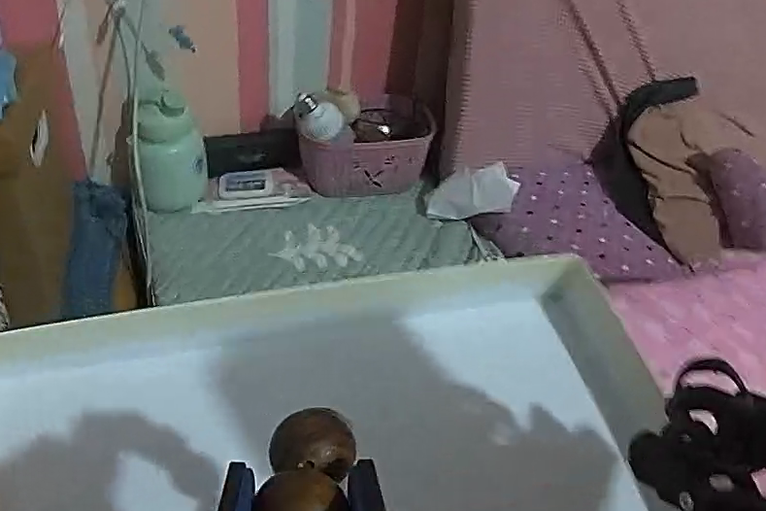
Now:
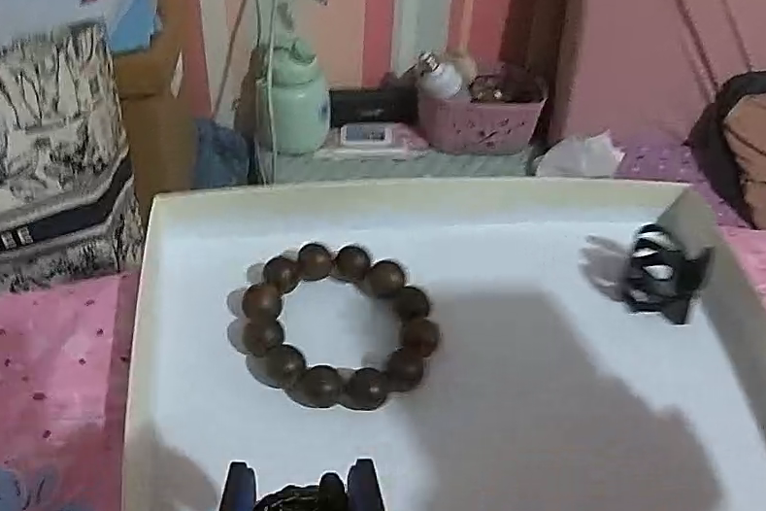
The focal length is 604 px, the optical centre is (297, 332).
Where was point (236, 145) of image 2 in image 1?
[113, 204]
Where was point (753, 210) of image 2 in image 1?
[663, 227]
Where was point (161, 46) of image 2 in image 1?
[15, 117]
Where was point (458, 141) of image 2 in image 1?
[343, 183]
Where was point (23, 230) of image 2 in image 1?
out of view
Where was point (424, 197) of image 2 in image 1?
[258, 313]
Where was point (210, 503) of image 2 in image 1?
out of view
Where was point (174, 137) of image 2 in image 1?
[42, 207]
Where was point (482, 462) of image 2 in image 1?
out of view
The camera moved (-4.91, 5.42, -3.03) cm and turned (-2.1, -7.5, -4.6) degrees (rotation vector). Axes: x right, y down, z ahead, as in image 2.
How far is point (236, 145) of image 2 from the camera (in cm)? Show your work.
In image 1: (113, 204)
Lens distortion: too large to triangulate
Estimated depth ≈ 92.2 cm
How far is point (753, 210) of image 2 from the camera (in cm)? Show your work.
In image 1: (663, 227)
Lens distortion: too large to triangulate
Estimated depth ≈ 71.1 cm
